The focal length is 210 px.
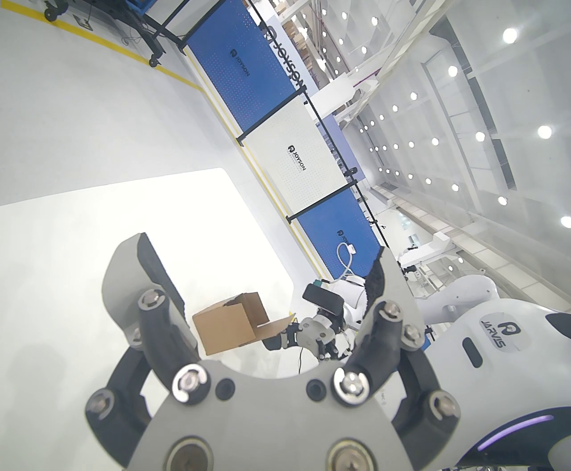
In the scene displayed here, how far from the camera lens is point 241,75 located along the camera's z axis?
9.448 feet

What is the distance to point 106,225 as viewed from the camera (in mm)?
347

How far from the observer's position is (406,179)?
21.677 ft

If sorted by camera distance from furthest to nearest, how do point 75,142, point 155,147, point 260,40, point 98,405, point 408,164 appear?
point 408,164
point 260,40
point 155,147
point 75,142
point 98,405

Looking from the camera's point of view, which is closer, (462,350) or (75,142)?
(462,350)

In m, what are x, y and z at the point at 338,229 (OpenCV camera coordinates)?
(1.011, -0.161, 3.296)

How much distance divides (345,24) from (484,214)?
572.8 cm

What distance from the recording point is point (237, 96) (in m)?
3.003

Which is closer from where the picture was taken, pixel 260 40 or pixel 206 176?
pixel 206 176

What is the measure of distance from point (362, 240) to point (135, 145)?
3017 millimetres

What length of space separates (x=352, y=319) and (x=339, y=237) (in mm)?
3016

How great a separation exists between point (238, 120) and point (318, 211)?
5.909 feet

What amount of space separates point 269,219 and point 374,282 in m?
2.749

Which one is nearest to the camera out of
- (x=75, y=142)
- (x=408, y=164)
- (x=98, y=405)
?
(x=98, y=405)

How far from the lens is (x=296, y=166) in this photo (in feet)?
10.312

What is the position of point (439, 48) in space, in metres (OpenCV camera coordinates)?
(3.172, -3.626, 3.669)

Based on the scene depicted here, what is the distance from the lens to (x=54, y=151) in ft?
2.927

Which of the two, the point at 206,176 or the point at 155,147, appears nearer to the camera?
the point at 206,176

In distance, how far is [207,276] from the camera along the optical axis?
505 millimetres

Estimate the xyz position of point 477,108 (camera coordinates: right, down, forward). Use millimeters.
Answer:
(3910, -2496, 3722)

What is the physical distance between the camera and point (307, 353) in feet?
6.681

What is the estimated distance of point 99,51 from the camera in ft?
4.705

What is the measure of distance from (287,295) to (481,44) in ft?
16.852
